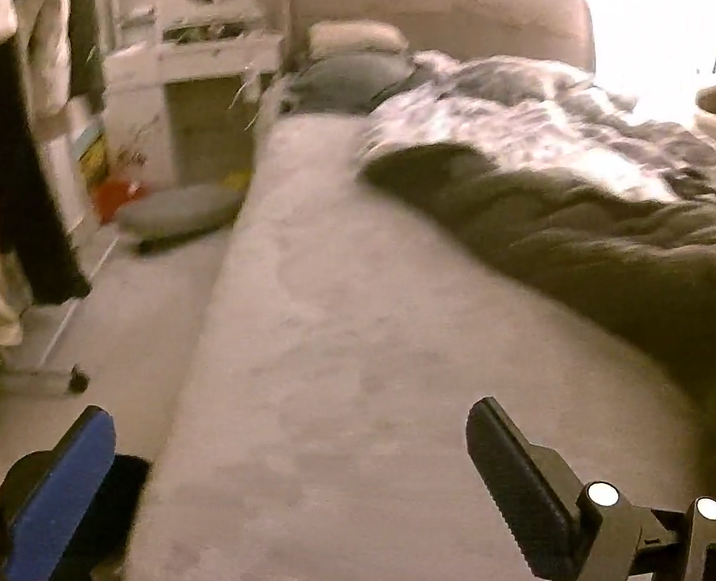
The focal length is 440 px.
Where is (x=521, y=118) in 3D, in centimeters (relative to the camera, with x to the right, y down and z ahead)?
(46.3, -46.3, 108.7)

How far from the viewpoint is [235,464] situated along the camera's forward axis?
0.27 m

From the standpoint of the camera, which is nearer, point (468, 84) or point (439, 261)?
point (439, 261)

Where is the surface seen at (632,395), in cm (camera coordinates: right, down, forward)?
(24.0, 9.0, 31.7)

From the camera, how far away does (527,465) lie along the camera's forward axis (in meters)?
0.09

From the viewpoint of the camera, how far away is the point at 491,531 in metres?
0.23

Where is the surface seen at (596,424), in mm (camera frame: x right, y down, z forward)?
(190, 104, 296)

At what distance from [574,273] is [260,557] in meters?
0.37

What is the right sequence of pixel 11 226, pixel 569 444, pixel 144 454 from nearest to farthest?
pixel 569 444 < pixel 11 226 < pixel 144 454

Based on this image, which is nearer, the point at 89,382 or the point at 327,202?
the point at 327,202

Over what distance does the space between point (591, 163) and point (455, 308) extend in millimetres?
655

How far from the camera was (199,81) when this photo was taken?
159.9 cm

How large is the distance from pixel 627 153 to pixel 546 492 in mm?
1219

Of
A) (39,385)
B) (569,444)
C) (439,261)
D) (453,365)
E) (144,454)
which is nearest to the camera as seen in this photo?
(569,444)

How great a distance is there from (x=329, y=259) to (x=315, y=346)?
0.501 feet

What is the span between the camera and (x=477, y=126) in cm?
102.2

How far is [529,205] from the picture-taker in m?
0.49

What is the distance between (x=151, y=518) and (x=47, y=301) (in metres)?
0.62

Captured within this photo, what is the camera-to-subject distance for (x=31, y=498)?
0.06 metres

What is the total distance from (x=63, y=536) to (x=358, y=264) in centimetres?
44.2

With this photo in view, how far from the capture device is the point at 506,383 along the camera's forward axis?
340 millimetres

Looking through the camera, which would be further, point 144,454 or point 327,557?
point 144,454

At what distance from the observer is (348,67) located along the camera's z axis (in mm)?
1256
